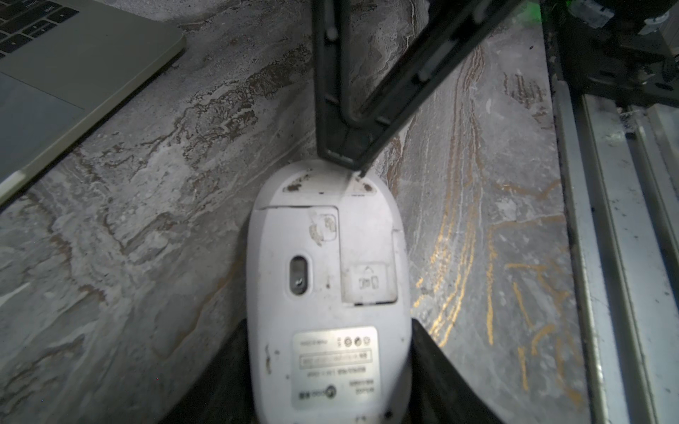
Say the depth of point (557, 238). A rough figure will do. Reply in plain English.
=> That's 12 cm.
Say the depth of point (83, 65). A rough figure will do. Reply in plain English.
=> That's 16 cm.
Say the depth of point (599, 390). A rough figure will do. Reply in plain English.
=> That's 9 cm.
